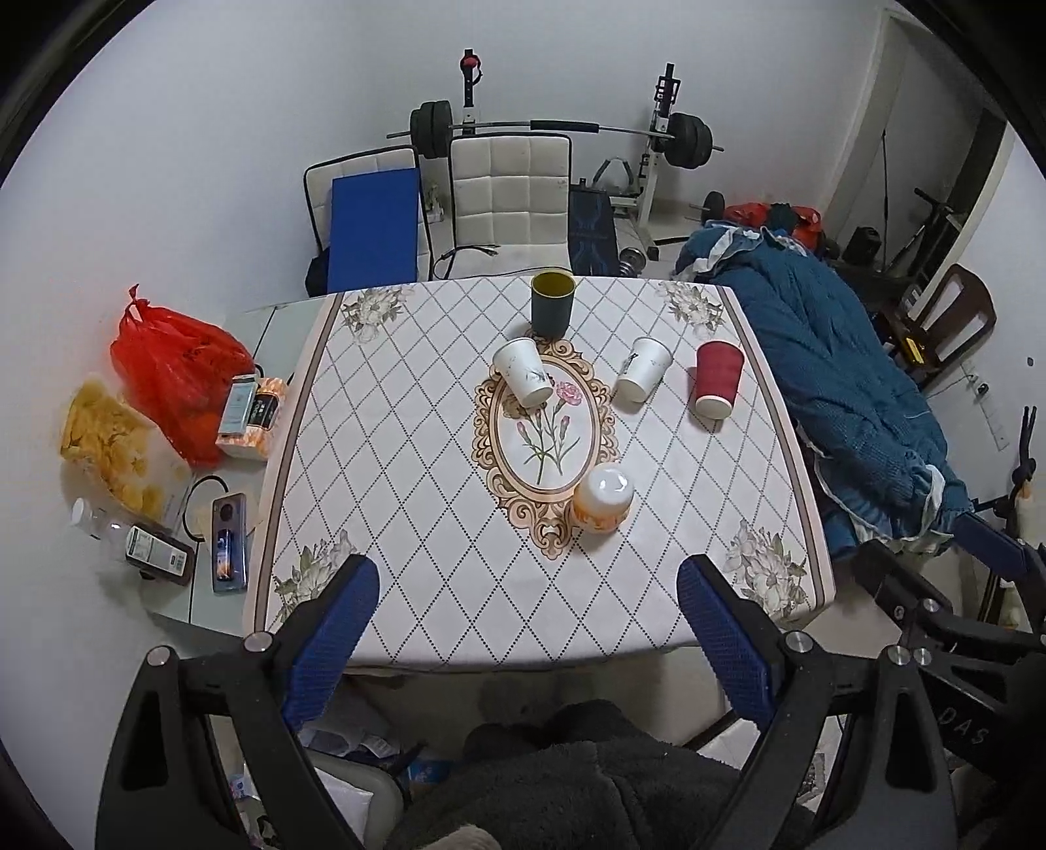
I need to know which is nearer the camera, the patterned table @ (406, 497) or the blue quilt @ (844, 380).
The patterned table is closer to the camera.
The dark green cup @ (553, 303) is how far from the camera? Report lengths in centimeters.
Depth: 61.1 centimeters.
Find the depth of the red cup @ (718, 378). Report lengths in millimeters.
580 millimeters.
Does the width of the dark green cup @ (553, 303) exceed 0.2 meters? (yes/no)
no
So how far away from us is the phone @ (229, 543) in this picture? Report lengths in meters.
It's 0.479 meters away.
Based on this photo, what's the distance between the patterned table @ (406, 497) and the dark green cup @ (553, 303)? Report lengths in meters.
roughly 0.375 meters
